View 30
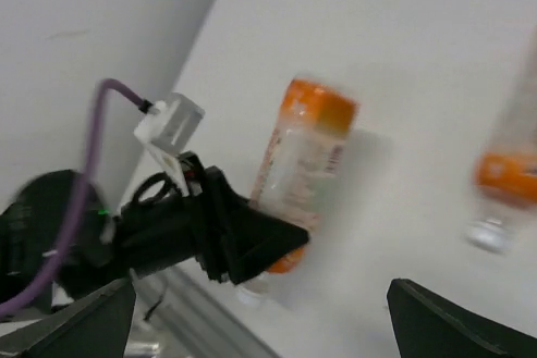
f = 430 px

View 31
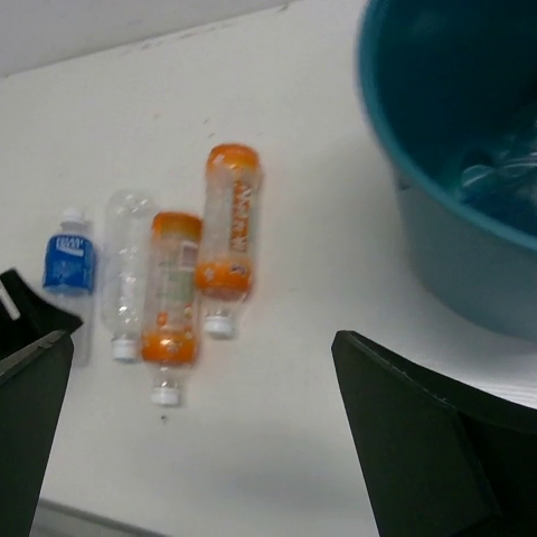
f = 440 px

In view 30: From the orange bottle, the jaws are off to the left as seen in the photo.
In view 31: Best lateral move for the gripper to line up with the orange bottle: left.
